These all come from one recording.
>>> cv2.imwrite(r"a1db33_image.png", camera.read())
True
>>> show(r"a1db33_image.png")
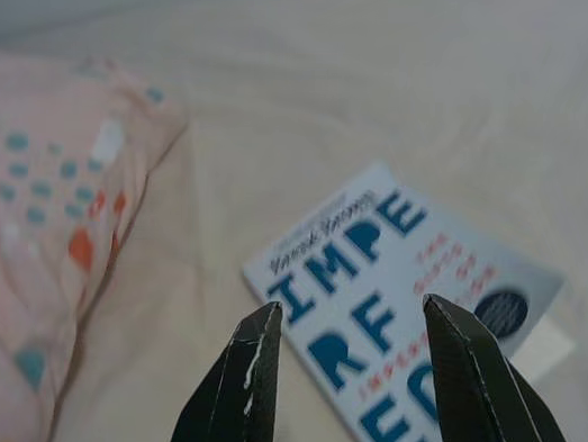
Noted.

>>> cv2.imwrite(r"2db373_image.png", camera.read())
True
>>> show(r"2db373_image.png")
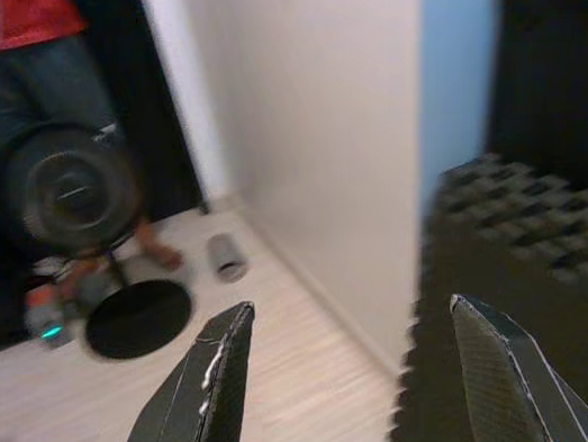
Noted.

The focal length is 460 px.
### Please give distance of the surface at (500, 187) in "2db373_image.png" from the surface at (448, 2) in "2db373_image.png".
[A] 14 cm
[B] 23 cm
B

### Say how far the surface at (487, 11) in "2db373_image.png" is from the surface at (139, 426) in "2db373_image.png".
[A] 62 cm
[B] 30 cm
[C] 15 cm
A

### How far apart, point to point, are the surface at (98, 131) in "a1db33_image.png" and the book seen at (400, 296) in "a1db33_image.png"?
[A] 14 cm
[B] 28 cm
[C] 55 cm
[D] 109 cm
B

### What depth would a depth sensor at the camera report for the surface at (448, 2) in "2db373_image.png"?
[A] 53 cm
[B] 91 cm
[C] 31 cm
A

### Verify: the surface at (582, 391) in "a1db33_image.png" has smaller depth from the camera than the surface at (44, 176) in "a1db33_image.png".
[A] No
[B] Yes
B

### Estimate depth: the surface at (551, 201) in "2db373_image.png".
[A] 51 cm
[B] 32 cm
A

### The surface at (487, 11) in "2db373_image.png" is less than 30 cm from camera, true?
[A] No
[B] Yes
A

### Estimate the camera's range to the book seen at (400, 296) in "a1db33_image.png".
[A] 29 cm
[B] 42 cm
A

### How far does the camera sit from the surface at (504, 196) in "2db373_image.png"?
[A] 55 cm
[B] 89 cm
A

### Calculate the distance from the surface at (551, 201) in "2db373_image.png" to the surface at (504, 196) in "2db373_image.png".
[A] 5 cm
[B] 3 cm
A

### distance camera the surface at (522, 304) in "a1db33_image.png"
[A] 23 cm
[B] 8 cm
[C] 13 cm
A

